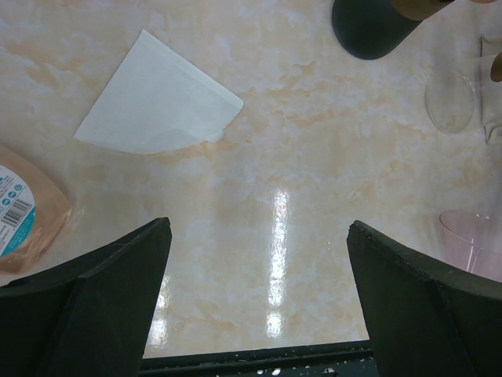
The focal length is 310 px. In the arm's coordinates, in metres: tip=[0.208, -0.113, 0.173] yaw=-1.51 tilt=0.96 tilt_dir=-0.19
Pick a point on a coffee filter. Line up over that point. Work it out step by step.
Coffee filter: pixel (161, 97)
Going straight down, the gripper lands at: (205, 216)
Offset right in the image: about -0.042 m
Offset up in the image: about 0.112 m
Image right, in the arm's axes = (cos(yaw), sin(yaw)) = (cos(-1.51), sin(-1.51)) = (0.061, -0.998)
Image up, in the arm's axes = (-sin(yaw), cos(yaw)) = (0.998, 0.061)
Move = offset right * image right + offset up * image up = -0.042 * (0.061, -0.998) + 0.112 * (0.998, 0.061) = (0.109, 0.049) m
New position = tip + move = (0.208, -0.113) + (0.109, 0.049) = (0.317, -0.064) m
Distance to move = sqrt(0.109^2 + 0.049^2) = 0.120 m
Lined up before moving (within 0.02 m)? 0.120 >= 0.02, so no
